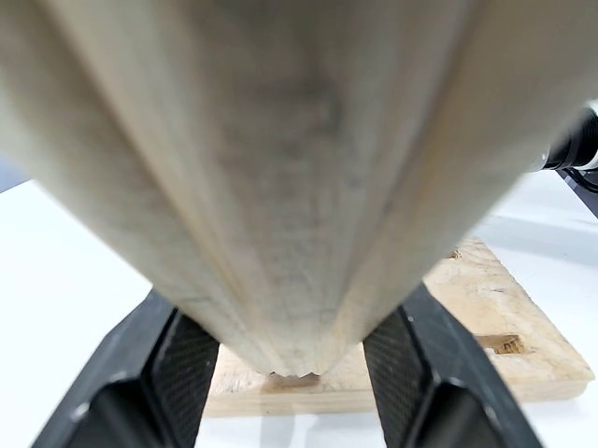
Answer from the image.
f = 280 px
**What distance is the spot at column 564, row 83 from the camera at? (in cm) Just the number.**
3.3

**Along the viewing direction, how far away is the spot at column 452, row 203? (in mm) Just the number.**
45

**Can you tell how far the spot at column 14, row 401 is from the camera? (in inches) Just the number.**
6.6

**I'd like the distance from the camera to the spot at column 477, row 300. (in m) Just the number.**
0.162

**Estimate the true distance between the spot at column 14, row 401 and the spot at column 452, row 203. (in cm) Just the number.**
25.5

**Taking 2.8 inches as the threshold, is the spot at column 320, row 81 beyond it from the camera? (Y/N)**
N

